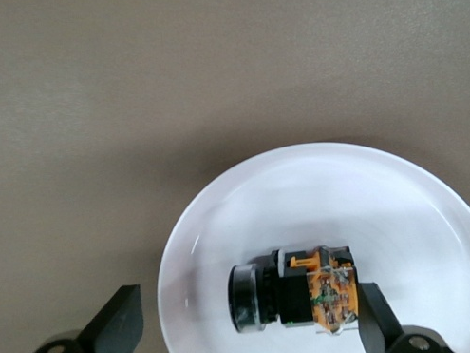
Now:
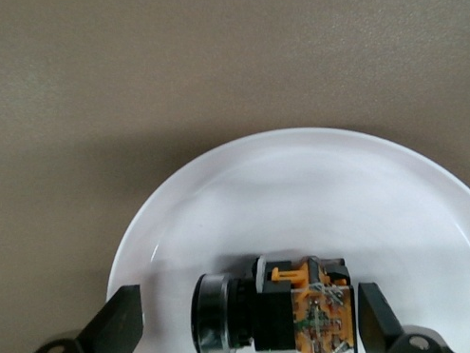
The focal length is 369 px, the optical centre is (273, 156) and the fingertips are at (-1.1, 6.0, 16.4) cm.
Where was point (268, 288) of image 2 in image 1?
[288, 273]
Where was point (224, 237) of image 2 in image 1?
[250, 234]
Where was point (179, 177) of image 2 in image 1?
[211, 188]
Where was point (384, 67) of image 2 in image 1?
[371, 87]
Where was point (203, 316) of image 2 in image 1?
[238, 298]
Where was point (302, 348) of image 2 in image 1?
[318, 319]
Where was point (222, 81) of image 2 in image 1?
[240, 107]
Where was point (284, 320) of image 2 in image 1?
[302, 297]
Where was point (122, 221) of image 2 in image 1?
[162, 214]
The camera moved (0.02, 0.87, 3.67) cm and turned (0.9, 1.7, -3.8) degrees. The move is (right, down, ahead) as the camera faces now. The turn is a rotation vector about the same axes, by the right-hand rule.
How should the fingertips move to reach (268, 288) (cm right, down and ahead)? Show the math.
In image 1: (288, 273)
Lens distortion: small
Without the rotation = (288, 273) rotated by (-0.9, -1.7, 3.8) degrees = (269, 280)
Shift in y = 280 - 288 = -8 px, too small to triangulate
Estimated depth ≈ 15.1 cm
Right of the camera = (x - centre x) × depth / focal length = (268 - 273) × 15.1 / 369 = -0.2 cm
Down from the camera = (y - centre y) × depth / focal length = (288 - 156) × 15.1 / 369 = 5.4 cm
Offset = (right, down, depth) - fingertips = (-0.2, 5.4, 15.1) - (-1.1, 6.0, 16.4) = (0.9, -0.6, -1.3) cm
Would closing now pinch that exact spot? yes
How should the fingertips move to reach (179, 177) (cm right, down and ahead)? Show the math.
In image 1: (211, 188)
Lens distortion: small
Without the rotation = (211, 188) rotated by (-0.9, -1.7, 3.8) degrees = (197, 189)
Shift in x = 197 - 179 = 18 px
Pixels from centre = 197 - 273 = -76 px
Depth = (focal length × move right - pixels from centre × move ahead) / shift = (369 × 0.02 - (-76) × 3.67) / 18 = (7.38 - (-278.92)) / 18 = 286.3 / 18 = 15.9 cm
Right of the camera = (x - centre x) × depth / focal length = (179 - 273) × 15.9 / 369 = -4.1 cm
Down from the camera = (y - centre y) × depth / focal length = (177 - 156) × 15.9 / 369 = 0.9 cm
Offset = (right, down, depth) - fingertips = (-4.1, 0.9, 15.9) - (-1.1, 6.0, 16.4) = (-3.0, -5.1, -0.5) cm
Would closing now pinch that exact spot? no
